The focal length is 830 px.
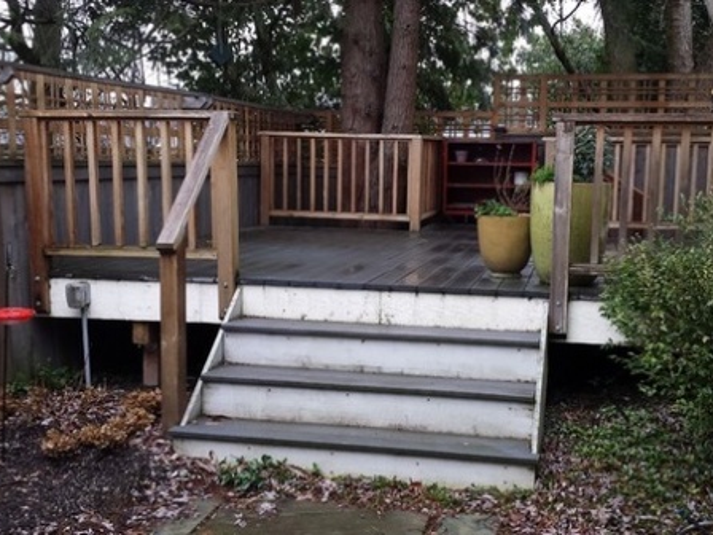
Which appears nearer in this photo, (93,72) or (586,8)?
(93,72)

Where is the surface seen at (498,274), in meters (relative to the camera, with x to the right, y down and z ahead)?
(0.83, 0.04, 4.79)

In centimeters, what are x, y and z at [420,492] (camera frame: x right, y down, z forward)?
(27, 96, 350)

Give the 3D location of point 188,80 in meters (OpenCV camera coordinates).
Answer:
(-2.52, -2.81, 12.60)

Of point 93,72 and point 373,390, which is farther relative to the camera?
point 93,72

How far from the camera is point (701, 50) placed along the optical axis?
50.8ft

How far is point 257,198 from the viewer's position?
8.70 m

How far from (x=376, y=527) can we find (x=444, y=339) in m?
1.13

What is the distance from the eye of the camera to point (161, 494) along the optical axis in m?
3.57

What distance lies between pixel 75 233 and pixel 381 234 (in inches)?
134

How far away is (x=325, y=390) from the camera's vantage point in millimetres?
3924

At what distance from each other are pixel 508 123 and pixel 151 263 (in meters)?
7.25

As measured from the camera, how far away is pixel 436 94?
12.8 m

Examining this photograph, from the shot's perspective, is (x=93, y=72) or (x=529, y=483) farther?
(x=93, y=72)

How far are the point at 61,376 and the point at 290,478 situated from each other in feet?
6.32

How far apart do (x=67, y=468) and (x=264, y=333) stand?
1.13 metres

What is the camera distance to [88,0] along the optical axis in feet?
38.2

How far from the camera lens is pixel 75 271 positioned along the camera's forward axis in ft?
16.2

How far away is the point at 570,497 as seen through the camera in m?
3.35

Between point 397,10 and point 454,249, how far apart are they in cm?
395

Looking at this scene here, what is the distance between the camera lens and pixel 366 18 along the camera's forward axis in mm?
9469

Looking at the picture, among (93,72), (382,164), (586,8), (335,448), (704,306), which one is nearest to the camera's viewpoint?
(704,306)

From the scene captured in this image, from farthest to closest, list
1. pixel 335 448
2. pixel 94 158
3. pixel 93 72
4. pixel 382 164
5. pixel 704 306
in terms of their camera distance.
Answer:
pixel 93 72 > pixel 382 164 > pixel 94 158 > pixel 335 448 > pixel 704 306
